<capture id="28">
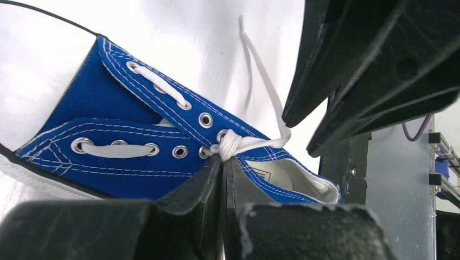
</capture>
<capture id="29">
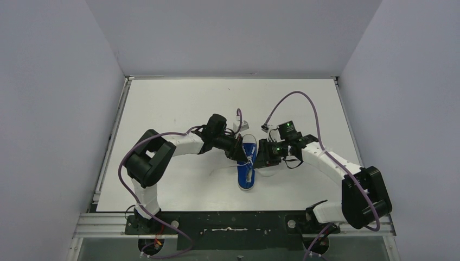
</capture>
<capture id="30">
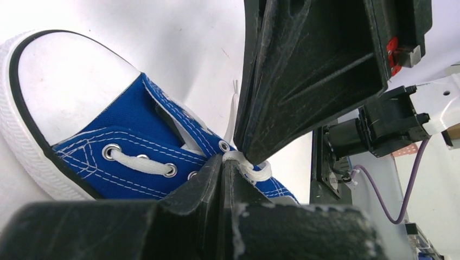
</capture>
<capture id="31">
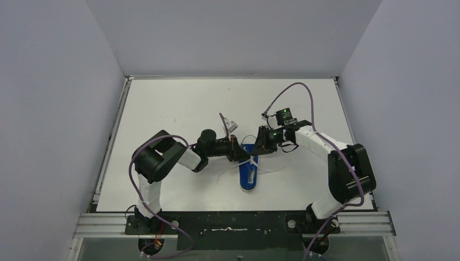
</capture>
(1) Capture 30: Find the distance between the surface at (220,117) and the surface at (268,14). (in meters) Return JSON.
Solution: {"estimate_m": 0.155}
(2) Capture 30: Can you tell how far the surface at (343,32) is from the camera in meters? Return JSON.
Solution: {"estimate_m": 0.106}
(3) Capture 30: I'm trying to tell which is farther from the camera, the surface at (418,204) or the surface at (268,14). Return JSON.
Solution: {"estimate": "surface at (418,204)"}
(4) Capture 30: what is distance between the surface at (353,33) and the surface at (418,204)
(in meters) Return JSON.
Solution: {"estimate_m": 2.631}
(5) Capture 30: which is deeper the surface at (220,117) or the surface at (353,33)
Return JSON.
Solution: {"estimate": "surface at (220,117)"}
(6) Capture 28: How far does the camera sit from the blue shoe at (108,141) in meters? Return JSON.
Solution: {"estimate_m": 0.123}
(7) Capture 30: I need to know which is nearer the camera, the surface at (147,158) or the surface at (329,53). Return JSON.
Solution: {"estimate": "surface at (329,53)"}
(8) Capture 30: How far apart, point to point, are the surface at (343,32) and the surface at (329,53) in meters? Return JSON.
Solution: {"estimate_m": 0.010}
